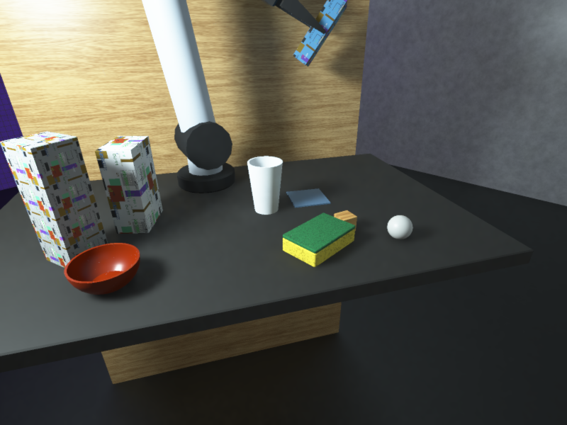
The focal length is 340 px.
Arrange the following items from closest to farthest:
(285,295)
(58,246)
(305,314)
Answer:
(285,295) < (58,246) < (305,314)

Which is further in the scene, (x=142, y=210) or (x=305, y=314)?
(x=305, y=314)

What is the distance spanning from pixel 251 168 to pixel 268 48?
1.622ft

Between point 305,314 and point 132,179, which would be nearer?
point 132,179

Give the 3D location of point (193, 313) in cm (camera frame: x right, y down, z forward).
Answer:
(-12.1, 13.5, 45.3)

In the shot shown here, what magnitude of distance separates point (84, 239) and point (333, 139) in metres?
0.834

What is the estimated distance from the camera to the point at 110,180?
59.0 centimetres

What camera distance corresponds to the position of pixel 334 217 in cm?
64.2

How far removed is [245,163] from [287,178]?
0.263 metres

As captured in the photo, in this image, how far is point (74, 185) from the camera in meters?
0.505

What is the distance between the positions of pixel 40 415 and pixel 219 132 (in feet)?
4.244

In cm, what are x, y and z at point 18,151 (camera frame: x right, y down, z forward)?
(-36.0, -8.3, 46.0)

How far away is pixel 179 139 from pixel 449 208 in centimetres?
62.4

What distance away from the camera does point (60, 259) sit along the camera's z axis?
0.538 metres

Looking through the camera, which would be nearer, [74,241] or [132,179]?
[74,241]

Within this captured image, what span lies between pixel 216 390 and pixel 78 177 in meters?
1.120

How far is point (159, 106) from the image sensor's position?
960 mm

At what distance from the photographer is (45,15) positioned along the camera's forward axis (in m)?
0.806

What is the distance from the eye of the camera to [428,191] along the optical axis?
80.4 centimetres

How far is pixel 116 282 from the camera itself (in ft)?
1.523

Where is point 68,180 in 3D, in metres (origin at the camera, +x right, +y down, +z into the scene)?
(-0.315, -0.047, 0.496)

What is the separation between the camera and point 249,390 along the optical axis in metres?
1.333

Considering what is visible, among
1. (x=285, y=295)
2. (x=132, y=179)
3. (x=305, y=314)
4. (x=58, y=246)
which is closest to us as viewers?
(x=285, y=295)
